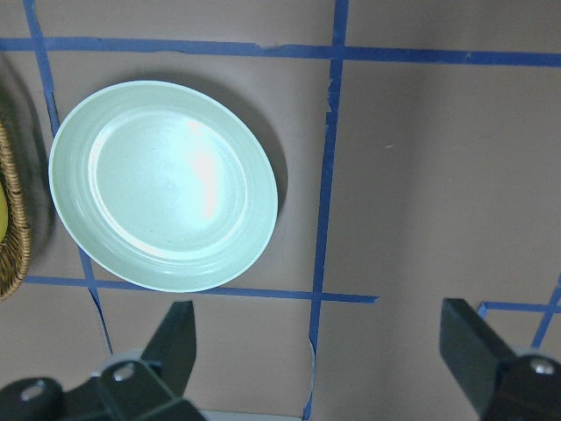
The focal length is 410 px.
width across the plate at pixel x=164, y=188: 0.192 meters
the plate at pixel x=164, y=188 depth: 0.367 meters
